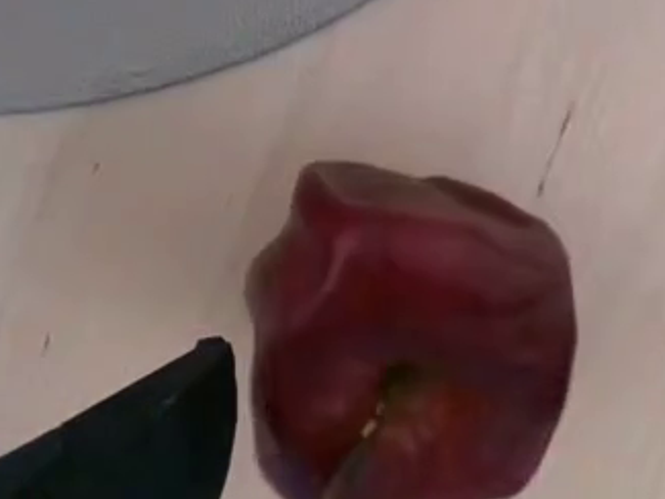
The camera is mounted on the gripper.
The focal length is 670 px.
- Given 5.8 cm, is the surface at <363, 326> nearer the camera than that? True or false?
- false
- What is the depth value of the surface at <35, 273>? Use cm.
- 16.5 cm
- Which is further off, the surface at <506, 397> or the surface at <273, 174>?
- the surface at <273, 174>
